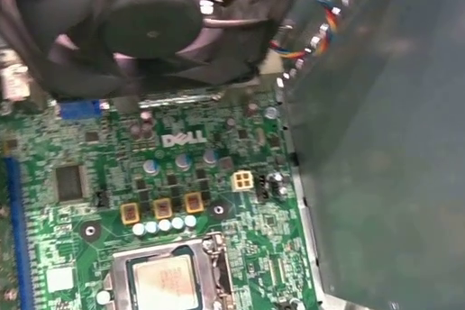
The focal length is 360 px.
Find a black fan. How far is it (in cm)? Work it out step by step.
Location: (96, 32)
Edges: (2, 33), (274, 33)
Size in pixels = 274 − 2 = 272 px
Actual size ≈ 9.4 cm
Depth = focal length × actual size / size in pixels = 360 × 9.4 / 272 = 12.4 cm
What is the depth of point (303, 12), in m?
0.180
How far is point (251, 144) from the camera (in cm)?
22.3
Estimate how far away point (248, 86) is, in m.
0.203
